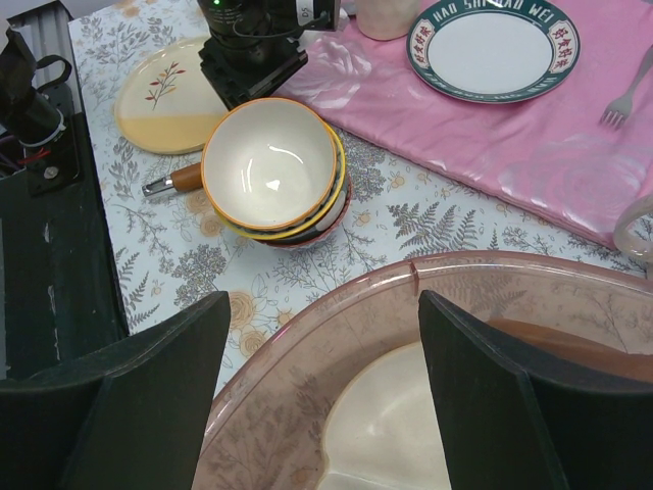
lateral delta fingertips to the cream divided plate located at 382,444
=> Roughly 4 cm right for the cream divided plate located at 382,444.
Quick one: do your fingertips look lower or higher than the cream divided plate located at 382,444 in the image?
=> The fingertips are higher in the image.
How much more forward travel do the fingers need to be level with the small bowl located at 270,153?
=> 21 cm from the fingertips.
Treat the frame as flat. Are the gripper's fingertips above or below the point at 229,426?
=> The gripper's fingertips appear above the point at 229,426 in the frame.
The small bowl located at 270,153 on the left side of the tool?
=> Yes.
